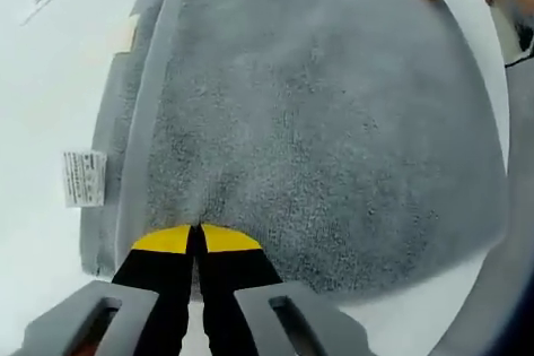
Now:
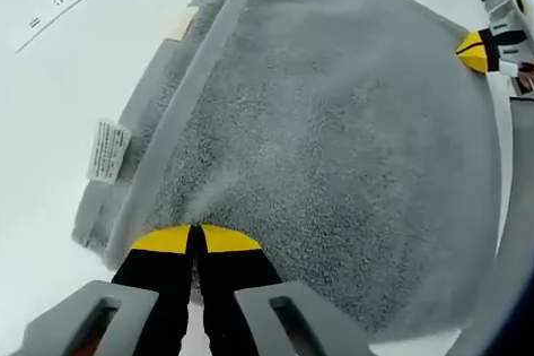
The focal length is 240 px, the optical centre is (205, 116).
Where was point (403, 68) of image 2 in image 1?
[366, 20]
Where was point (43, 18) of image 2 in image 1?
[41, 0]
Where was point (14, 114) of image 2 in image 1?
[12, 77]
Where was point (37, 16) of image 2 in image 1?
out of view
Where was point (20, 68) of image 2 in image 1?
[20, 41]
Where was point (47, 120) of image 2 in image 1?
[39, 77]
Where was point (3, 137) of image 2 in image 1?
[2, 97]
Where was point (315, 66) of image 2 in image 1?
[267, 16]
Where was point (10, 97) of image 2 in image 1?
[10, 65]
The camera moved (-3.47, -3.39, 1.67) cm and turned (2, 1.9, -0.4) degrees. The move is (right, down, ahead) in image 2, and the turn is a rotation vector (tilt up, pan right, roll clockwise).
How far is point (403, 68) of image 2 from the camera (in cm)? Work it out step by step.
Match in image 1: (366, 20)
Lens distortion: too large to triangulate
Depth by eye ≈ 14.5 cm
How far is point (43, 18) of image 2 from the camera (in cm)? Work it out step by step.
Match in image 1: (41, 0)
Lens distortion: too large to triangulate
Depth by eye ≈ 22.3 cm
